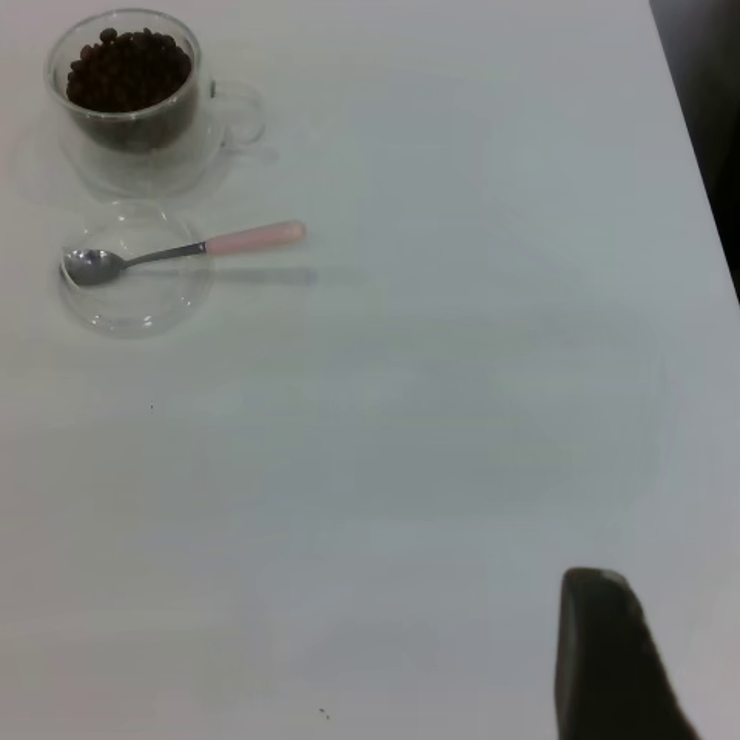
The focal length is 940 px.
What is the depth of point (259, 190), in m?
0.59
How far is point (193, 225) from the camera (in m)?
0.57
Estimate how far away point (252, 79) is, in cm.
63.1
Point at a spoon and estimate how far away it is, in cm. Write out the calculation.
Pixel: (88, 269)
Edges: (65, 270), (301, 238)
Apparent size = sqrt((301 - 65)^2 + (270 - 238)^2) = 238 px
Real size ≈ 13.8 cm
Distance = focal length * real size / apparent size = 940 * 13.8 / 238 = 54.5 cm
